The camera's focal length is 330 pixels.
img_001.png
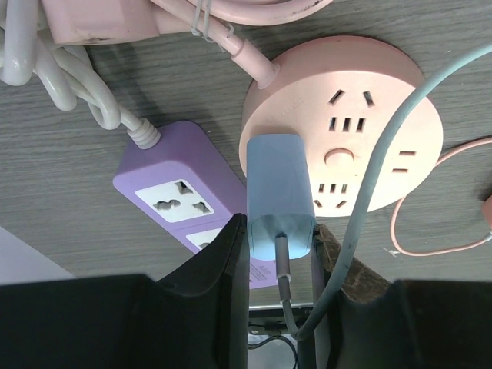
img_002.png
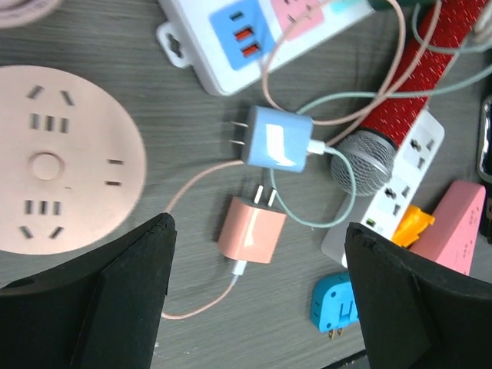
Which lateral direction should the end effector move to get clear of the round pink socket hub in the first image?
Left.
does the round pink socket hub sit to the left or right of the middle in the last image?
Left.
